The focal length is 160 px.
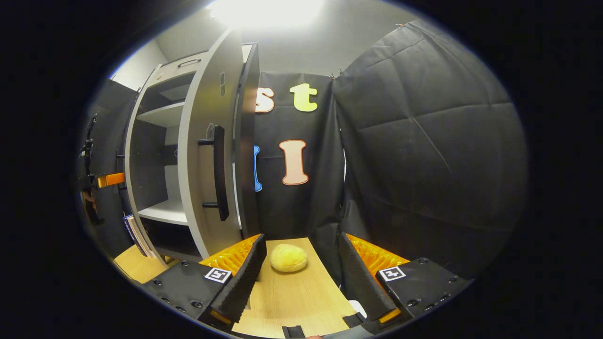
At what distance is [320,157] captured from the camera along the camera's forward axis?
971 mm

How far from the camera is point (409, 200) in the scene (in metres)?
0.431

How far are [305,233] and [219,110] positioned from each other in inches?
37.07

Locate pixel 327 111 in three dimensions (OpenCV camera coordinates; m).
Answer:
(0.180, -0.496, 0.981)

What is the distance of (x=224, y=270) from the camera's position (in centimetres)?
6.6

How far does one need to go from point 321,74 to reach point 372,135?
834mm

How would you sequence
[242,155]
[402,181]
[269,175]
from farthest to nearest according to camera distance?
[269,175], [402,181], [242,155]

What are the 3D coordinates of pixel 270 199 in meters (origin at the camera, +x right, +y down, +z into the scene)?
(-0.191, 0.182, 0.877)

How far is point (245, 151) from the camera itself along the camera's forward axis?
43.4 cm

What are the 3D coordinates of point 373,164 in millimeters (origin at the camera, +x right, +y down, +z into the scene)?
(329, -44, 639)

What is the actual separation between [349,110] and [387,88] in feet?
1.130

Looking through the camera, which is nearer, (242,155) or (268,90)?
(242,155)

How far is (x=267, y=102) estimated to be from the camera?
874 mm

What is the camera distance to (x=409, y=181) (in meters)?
0.428

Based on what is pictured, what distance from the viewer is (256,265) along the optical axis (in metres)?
0.103

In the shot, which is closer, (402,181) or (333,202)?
(402,181)

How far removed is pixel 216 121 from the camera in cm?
21.4

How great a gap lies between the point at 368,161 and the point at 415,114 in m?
0.362

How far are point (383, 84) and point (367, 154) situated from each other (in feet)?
1.276

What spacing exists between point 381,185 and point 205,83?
69.5cm

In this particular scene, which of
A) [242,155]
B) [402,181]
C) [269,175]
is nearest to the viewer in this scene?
[242,155]

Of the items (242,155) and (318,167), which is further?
(318,167)

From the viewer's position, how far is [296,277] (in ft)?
1.512
